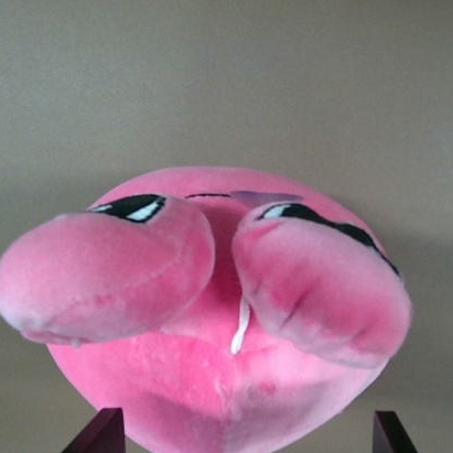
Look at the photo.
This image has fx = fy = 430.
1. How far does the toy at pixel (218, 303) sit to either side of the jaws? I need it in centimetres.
Left: 1 centimetre.
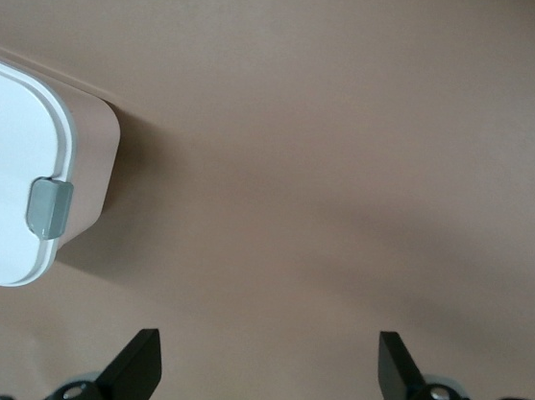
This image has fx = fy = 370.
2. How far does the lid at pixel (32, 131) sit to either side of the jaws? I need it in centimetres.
Left: 24 centimetres.
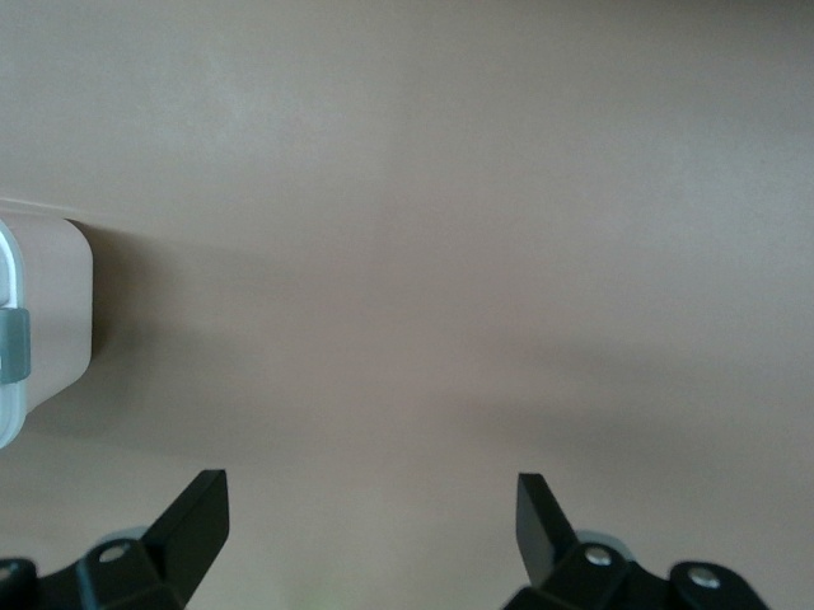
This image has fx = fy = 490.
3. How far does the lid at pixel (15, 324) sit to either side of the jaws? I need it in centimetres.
Left: 31 centimetres.
